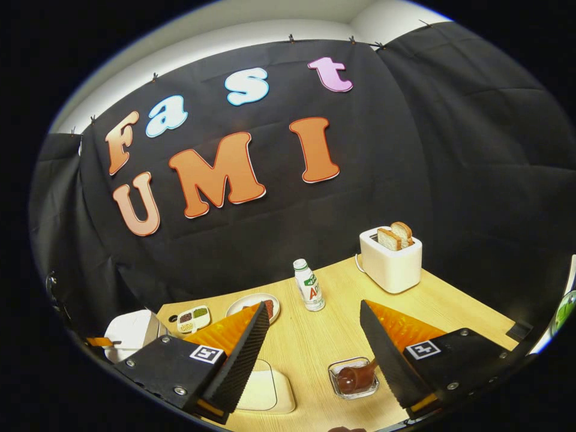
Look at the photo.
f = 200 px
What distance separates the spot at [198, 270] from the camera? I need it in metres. Somewhere near 0.82 m.
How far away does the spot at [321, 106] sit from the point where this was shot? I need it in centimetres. I'd estimate 70 cm.
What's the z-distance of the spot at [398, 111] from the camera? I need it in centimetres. 71 cm, roughly.
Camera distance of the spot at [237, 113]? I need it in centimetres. About 67 cm from the camera.
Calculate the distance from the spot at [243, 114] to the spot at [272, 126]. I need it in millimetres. Looks like 142 mm.
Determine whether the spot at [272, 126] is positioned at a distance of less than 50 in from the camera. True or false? True
